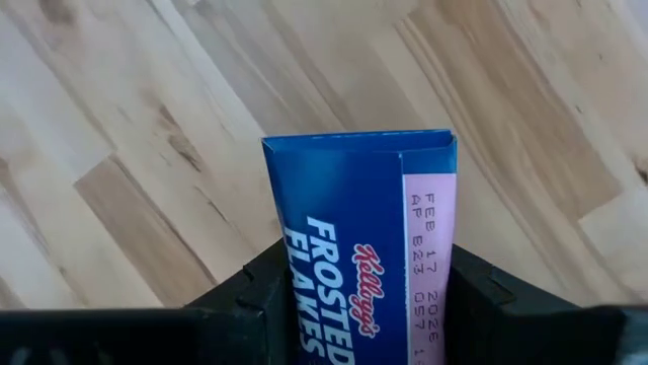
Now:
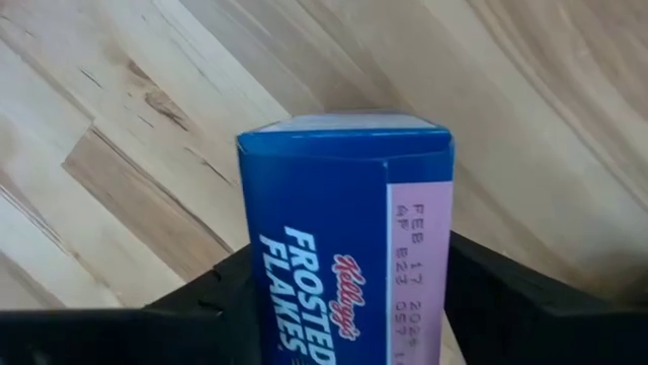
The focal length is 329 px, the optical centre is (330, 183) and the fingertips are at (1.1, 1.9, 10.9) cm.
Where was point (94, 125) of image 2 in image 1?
[115, 154]
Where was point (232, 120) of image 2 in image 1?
[241, 168]
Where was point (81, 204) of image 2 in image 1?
[82, 222]
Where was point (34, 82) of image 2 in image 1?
[70, 110]
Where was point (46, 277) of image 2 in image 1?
[24, 289]
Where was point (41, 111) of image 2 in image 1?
[68, 134]
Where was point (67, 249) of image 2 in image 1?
[54, 263]
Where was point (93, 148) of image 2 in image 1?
[109, 174]
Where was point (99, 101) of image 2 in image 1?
[126, 135]
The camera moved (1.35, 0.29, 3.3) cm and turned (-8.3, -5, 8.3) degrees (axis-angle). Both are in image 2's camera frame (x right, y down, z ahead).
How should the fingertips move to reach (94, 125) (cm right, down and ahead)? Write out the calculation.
In image 1: (115, 154)
Lens distortion: small
With the camera's turn undone = (115, 154) rotated by (8.3, 5, -8.3) degrees = (146, 137)
Parallax in x = 146 − 94 = 52 px
Pixels from centre = 146 − 330 = -184 px
Depth = (focal length × move right − pixels from centre × move ahead) / parallax = (329 × 1.35 − (-184) × 3.3) / 52 = (444.15 − (-607.2)) / 52 = 1051.35 / 52 = 20.2 cm
Right of the camera ≈ -14.7 cm
Down from the camera ≈ -3.6 cm
From the fingertips = (right, down, depth) − fingertips = (-14.7, -3.6, 20.2) − (1.1, 1.9, 10.9) = (-15.8, -5.5, 9.3) cm
Would closing now pinch that exact spot? no
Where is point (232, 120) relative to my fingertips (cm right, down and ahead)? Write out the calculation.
In image 1: (241, 168)
Lens distortion: small
With the camera's turn undone = (241, 168) rotated by (8.3, 5, -8.3) degrees = (265, 131)
Parallax in x = 265 − 232 = 33 px
Pixels from centre = 265 − 330 = -65 px
Depth = (focal length × move right − pixels from centre × move ahead) / parallax = (329 × 1.35 − (-65) × 3.3) / 33 = (444.15 − (-214.5)) / 33 = 658.65 / 33 = 20.0 cm
Right of the camera = (x − centre x) × depth / focal length = (232 − 330) × 20.0 / 329 = -6.0 cm
Down from the camera = (y − centre y) × depth / focal length = (120 − 183) × 20.0 / 329 = -3.8 cm
From the fingertips = (right, down, depth) − fingertips = (-6.0, -3.8, 20.0) − (1.1, 1.9, 10.9) = (-7.1, -5.7, 9.1) cm
Would closing now pinch that exact spot? no
